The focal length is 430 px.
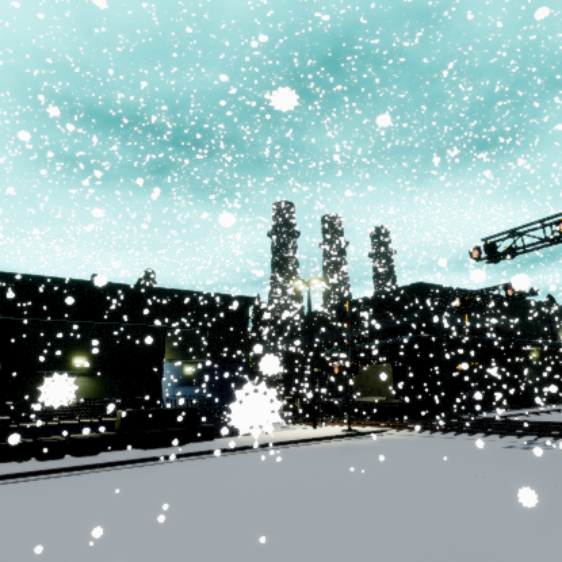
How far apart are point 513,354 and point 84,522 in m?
42.5

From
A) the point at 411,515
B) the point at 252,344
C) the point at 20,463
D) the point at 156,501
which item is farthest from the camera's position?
the point at 252,344

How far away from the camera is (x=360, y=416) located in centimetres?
3789

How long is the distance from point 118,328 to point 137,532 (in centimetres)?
1784

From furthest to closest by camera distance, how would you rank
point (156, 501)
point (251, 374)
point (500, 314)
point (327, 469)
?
point (251, 374)
point (500, 314)
point (327, 469)
point (156, 501)

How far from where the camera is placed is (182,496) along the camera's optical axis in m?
12.6

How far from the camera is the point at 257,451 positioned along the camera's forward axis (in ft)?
70.2

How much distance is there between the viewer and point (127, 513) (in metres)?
11.1

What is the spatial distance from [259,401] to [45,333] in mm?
26087

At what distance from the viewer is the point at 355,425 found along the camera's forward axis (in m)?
29.4

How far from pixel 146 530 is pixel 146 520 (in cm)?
80

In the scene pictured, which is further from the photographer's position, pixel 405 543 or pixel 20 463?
pixel 20 463

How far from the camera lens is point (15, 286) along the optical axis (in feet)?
101

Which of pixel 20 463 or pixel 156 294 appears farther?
pixel 156 294

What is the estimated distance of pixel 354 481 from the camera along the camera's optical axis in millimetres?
13288

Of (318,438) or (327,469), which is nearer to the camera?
(327,469)

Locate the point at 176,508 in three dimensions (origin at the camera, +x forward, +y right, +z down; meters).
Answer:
(11.30, -2.47, 5.51)

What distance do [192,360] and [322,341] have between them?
14.3m

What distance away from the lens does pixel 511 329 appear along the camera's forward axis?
43.7 meters

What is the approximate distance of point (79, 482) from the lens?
1572 cm

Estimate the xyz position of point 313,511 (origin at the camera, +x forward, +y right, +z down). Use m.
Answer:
(10.27, 0.79, 5.18)

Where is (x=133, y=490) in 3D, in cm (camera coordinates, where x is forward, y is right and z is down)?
(1379, -429, 618)

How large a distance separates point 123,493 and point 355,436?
582 inches
